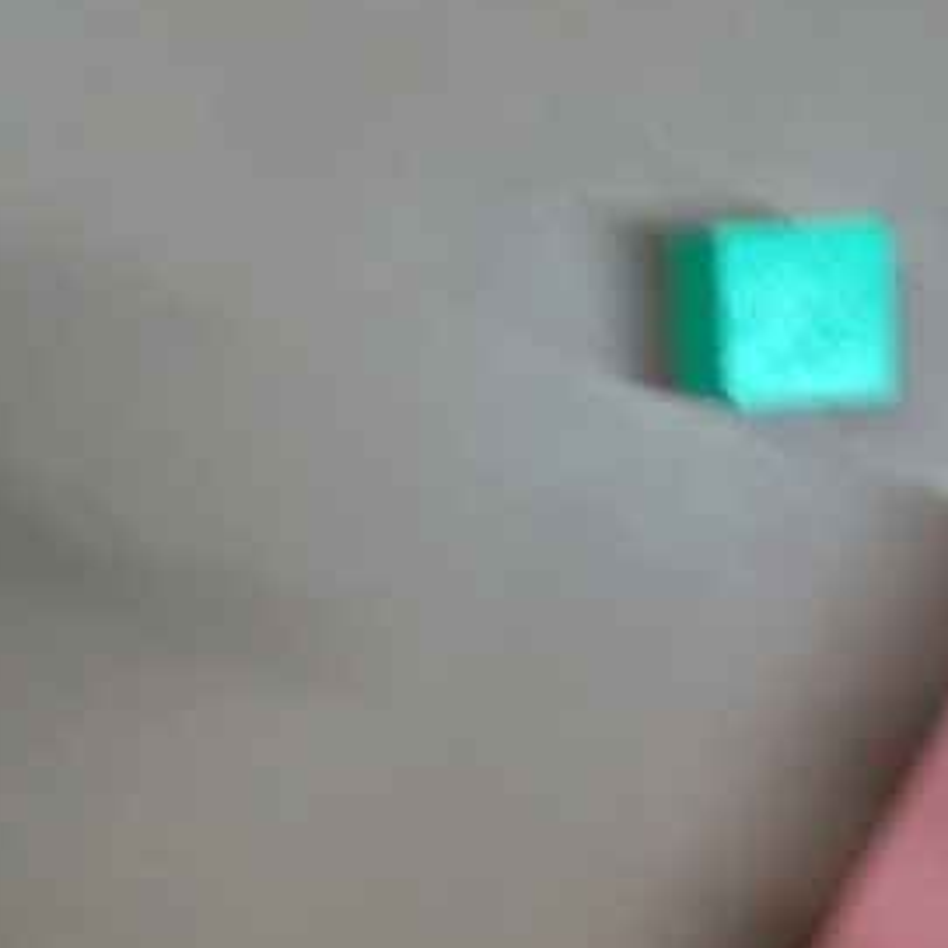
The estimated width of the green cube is 63 mm.
